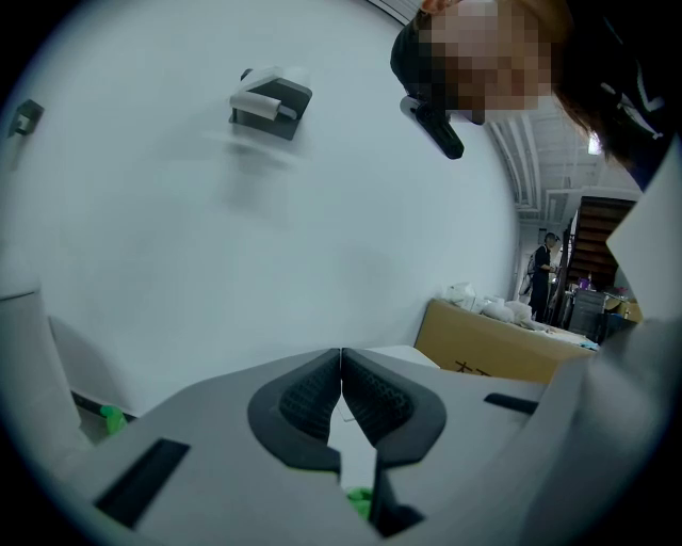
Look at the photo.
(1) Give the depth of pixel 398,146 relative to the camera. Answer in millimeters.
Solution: roughly 506 millimeters
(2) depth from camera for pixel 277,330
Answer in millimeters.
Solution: roughly 423 millimeters
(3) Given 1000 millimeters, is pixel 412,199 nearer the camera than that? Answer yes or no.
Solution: yes
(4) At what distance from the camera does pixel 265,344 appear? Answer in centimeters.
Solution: roughly 41.3 centimeters
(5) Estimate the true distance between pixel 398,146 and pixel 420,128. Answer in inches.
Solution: roughly 8.8 inches
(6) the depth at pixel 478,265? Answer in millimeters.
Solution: roughly 976 millimeters
